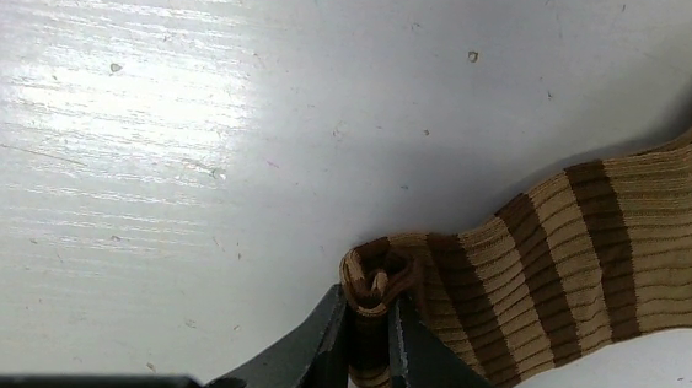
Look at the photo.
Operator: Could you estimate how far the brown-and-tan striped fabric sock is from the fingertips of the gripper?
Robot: 3.7 inches.
